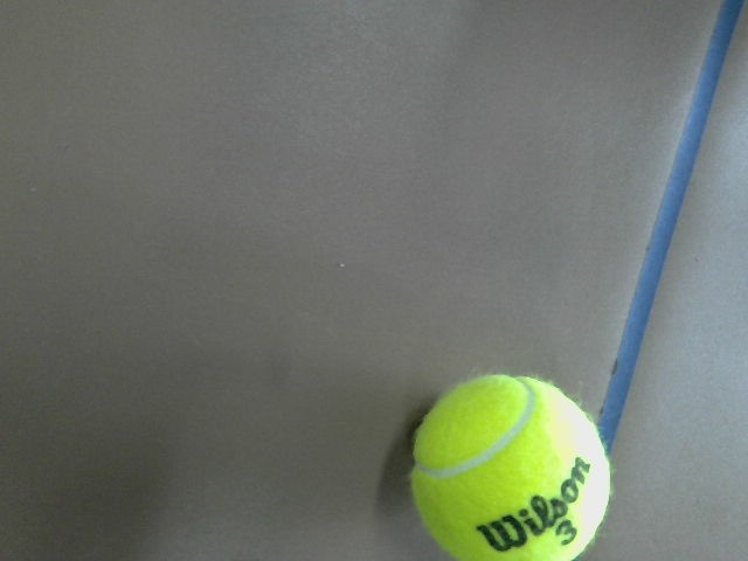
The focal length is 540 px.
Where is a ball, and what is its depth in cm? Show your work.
Location: (510, 478)
Edges: (414, 467), (609, 467)
Size in pixels = 609 - 414 = 195 px
Real size ≈ 6.6 cm
Depth = focal length · real size / size in pixels = 540 · 6.6 / 195 = 18.3 cm
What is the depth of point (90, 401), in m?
0.189
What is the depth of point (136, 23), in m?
0.191
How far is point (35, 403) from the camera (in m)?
0.184
